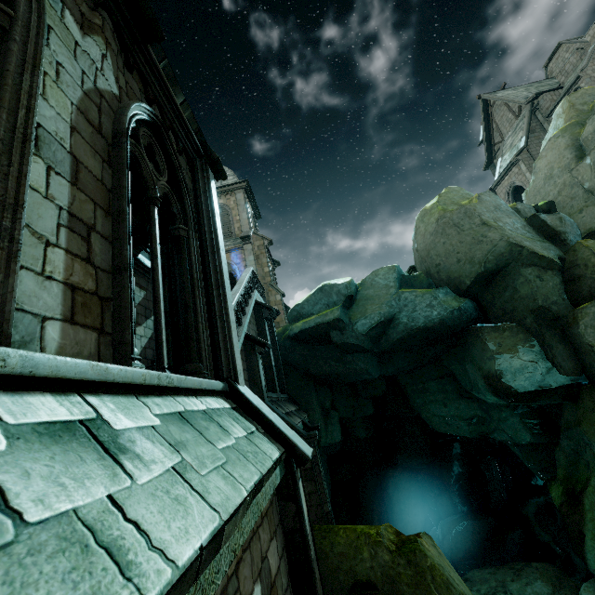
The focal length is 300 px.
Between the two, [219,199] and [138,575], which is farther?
[219,199]

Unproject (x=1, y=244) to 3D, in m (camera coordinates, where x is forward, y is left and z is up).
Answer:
(1.80, 1.79, 0.32)

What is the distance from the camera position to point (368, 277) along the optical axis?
1533 centimetres

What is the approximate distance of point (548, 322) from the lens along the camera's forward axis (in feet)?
36.1

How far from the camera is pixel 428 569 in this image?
5023 mm

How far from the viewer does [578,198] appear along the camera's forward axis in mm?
14414

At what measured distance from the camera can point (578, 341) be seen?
1034 centimetres

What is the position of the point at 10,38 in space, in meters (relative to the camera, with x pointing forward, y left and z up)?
(2.30, 2.22, 2.00)

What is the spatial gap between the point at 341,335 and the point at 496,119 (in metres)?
32.1

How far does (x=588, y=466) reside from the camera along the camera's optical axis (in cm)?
1025

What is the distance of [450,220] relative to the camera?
41.5 ft

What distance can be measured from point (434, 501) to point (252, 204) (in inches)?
1148

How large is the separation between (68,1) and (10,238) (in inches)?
134

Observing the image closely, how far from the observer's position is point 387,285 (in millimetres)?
14578

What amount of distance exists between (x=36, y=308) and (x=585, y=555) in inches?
600

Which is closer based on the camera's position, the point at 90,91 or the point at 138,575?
the point at 138,575

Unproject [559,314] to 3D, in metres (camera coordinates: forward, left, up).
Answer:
(10.72, -9.43, -0.62)

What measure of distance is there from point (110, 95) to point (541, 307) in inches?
535

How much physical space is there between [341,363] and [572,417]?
29.7 ft

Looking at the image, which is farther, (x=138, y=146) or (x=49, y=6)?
(x=138, y=146)

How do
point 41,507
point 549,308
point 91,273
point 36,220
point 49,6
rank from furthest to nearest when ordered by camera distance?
1. point 549,308
2. point 49,6
3. point 91,273
4. point 36,220
5. point 41,507

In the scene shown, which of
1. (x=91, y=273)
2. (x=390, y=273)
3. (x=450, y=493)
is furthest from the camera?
(x=450, y=493)

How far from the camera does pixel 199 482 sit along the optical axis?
213 centimetres
